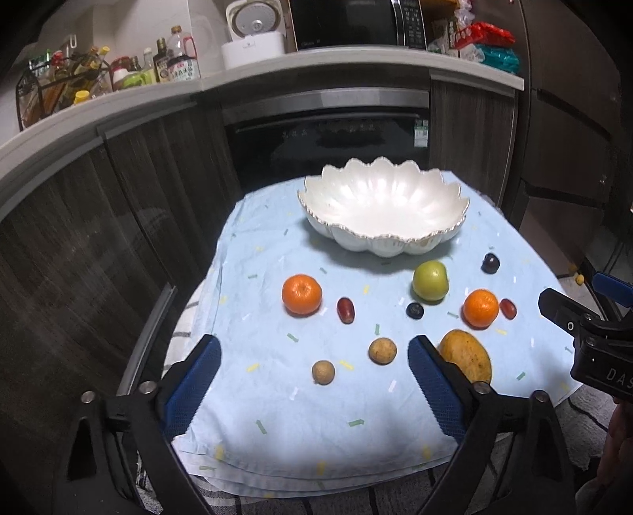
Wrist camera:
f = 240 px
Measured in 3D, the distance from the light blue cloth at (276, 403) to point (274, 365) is 4 cm.
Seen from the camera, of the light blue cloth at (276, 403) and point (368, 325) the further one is point (368, 325).
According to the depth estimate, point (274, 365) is 24 cm from the camera.
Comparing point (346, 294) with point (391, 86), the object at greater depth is point (391, 86).
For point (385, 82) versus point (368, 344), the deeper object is point (385, 82).
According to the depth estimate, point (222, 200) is 68 cm from the camera.
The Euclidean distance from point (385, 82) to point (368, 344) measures 62 cm.
